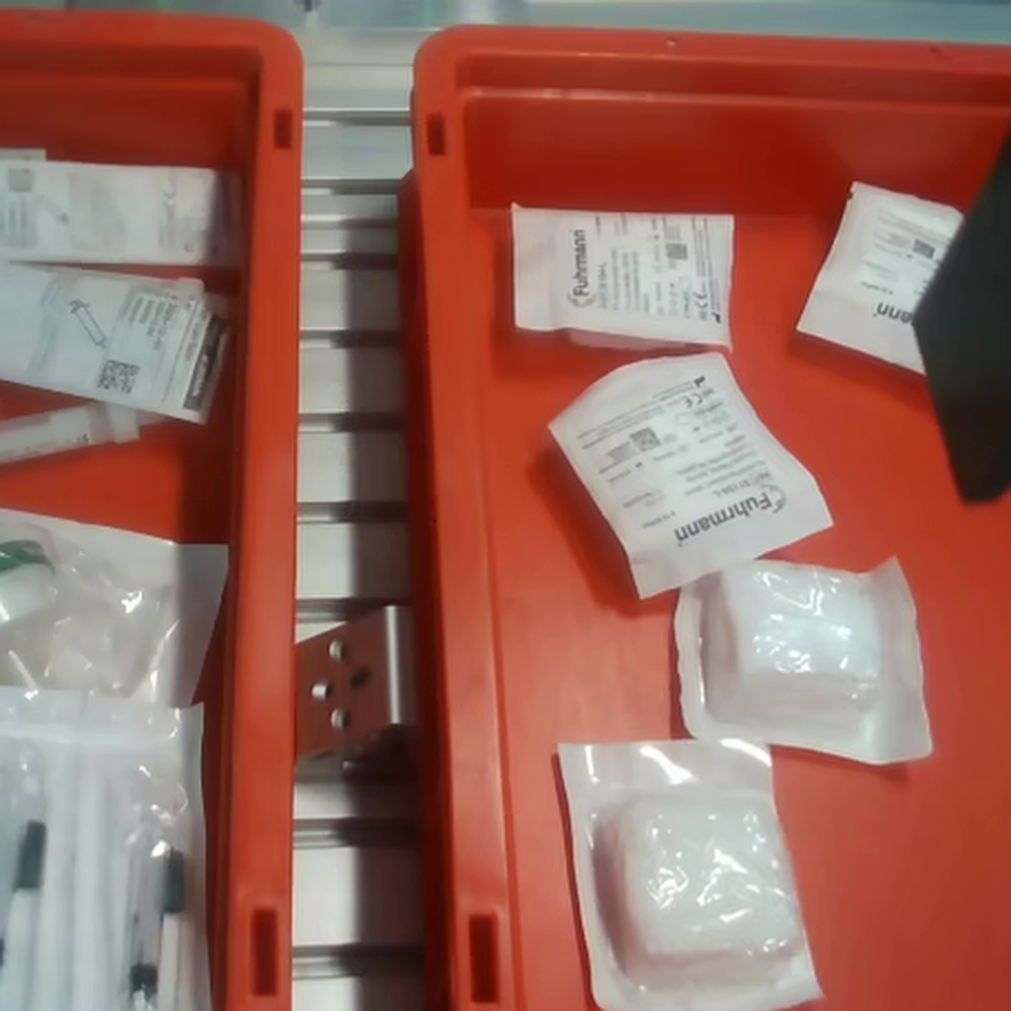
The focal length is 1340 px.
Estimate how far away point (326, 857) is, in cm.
43.3
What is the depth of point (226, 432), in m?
0.50
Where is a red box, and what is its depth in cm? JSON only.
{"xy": [985, 775], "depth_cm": 45.3}
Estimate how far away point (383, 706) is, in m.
0.42
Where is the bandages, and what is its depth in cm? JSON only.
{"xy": [686, 470], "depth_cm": 47.2}
